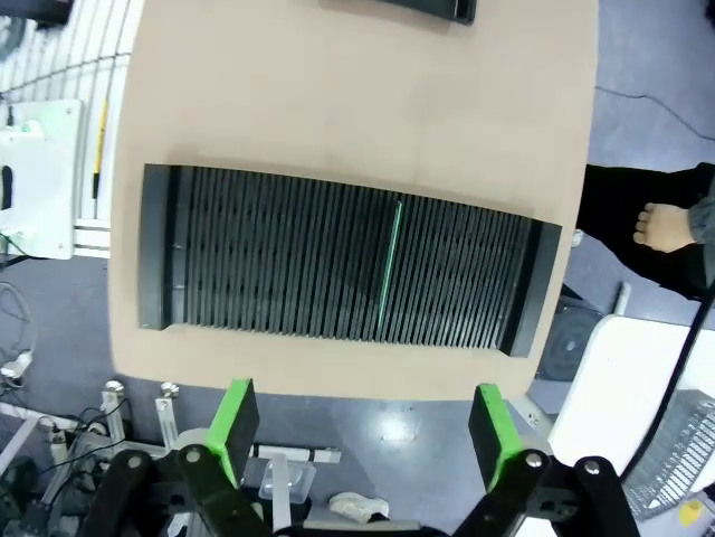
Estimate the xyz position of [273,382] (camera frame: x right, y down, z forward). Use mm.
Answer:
(-106, 129, 489)

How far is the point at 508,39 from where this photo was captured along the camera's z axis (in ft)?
1.37

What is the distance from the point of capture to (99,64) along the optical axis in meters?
0.45

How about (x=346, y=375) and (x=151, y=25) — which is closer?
(x=151, y=25)

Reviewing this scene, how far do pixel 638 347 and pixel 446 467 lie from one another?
1.42 meters

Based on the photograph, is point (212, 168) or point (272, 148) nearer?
point (212, 168)

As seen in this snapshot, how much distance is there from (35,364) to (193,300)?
1.48 m

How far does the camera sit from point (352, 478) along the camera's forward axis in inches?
67.06

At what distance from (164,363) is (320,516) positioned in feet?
5.27

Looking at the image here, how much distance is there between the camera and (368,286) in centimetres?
45.6

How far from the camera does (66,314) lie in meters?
1.25

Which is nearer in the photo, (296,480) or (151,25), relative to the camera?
(151,25)

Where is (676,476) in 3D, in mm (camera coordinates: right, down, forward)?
(810, 496, 683)

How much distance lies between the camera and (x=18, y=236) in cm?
47.5

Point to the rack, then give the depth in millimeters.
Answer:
(280, 257), 429 millimeters

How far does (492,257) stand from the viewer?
46.9cm

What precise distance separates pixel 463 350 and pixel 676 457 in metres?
0.78

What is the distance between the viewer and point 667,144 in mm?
1484
